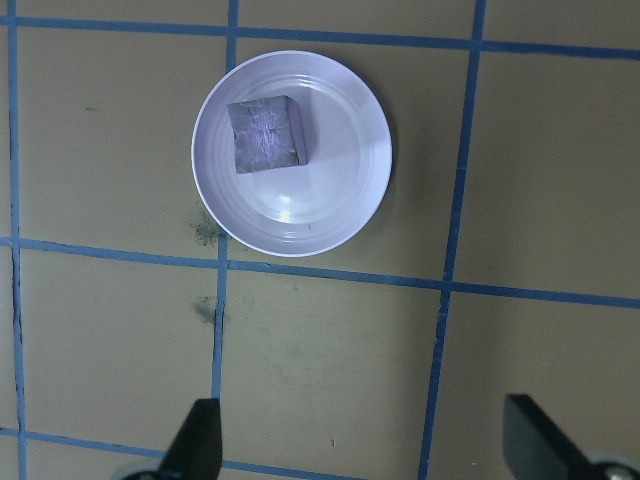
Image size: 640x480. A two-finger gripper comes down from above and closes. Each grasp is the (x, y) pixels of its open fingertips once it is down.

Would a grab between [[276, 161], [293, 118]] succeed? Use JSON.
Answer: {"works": false, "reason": "too_narrow"}

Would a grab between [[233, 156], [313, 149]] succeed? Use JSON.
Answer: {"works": true}

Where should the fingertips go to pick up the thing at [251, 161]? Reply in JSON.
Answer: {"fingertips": [[231, 141], [311, 132]]}

